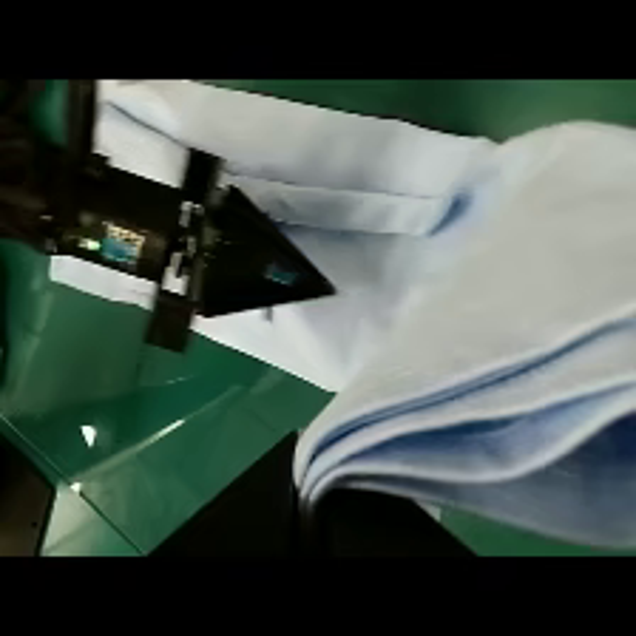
distance from the surface at <407, 188> to the surface at <503, 137>: 59 millimeters.
the surface at <549, 114> depth from viewpoint: 357 millimeters.
the surface at <407, 188> observed depth: 389 millimeters.
point-to-point distance the surface at <549, 114>–the surface at <103, 347>: 442 millimeters.
farther from lens, the surface at <262, 481> or the surface at <103, 347>: The surface at <103, 347>.
the surface at <506, 132> camera distance: 371 millimeters.
farther of the surface at <149, 430> and the surface at <503, 137>: The surface at <149, 430>.
